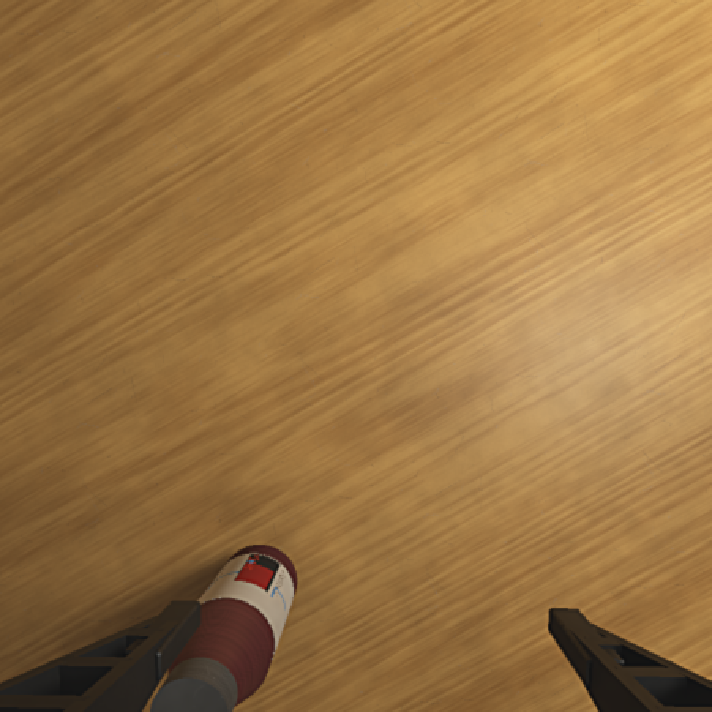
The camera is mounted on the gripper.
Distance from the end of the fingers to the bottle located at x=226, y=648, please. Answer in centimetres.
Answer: 9.9 centimetres
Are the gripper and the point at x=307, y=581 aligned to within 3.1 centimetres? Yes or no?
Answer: no
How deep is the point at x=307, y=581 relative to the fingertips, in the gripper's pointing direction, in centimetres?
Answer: 15.7 centimetres
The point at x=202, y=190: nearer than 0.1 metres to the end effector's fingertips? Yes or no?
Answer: no
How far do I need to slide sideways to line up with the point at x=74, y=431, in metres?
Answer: left by 0.183 metres
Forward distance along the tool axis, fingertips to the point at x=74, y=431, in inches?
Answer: 6.0 inches
